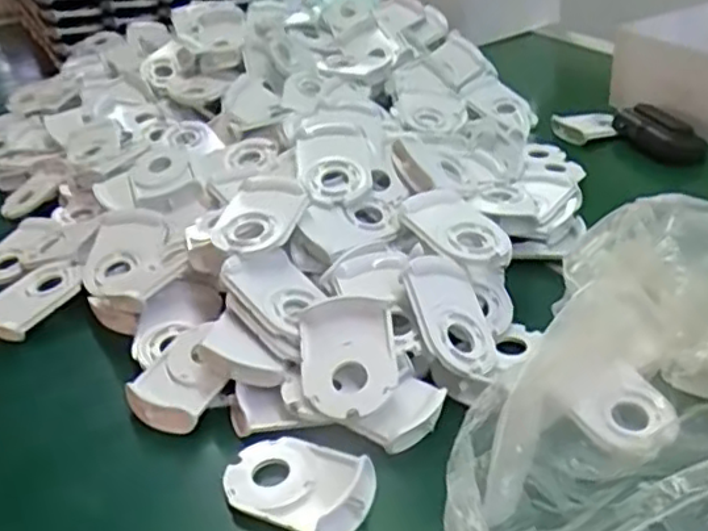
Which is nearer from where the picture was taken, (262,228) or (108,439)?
(108,439)

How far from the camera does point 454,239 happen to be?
54.9 centimetres

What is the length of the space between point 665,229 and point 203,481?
340 millimetres

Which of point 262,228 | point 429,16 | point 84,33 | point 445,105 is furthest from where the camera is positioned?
point 84,33

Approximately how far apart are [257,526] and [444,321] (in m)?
0.17

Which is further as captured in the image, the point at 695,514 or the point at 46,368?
the point at 46,368

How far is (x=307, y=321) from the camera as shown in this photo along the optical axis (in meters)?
0.48

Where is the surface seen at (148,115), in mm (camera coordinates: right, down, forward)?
(-224, -164, 829)

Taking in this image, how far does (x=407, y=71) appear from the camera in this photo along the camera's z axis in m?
0.90

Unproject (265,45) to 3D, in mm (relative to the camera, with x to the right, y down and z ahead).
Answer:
(-99, -247, 856)

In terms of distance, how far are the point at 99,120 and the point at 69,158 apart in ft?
0.26

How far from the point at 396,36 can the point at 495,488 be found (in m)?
0.68

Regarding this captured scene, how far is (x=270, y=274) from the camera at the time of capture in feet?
1.70

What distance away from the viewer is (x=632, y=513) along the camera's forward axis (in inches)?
14.68

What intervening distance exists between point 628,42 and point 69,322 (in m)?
0.66

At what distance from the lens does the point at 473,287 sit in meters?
0.54

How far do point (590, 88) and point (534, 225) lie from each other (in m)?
0.79

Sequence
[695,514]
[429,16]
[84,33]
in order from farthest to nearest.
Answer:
[84,33] → [429,16] → [695,514]

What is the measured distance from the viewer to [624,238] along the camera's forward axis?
53.5 centimetres

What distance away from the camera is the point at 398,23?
978 millimetres

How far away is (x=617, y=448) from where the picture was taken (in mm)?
423

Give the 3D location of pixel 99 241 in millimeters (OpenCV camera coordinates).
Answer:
(-205, -20, 613)

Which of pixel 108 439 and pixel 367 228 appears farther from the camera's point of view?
pixel 367 228
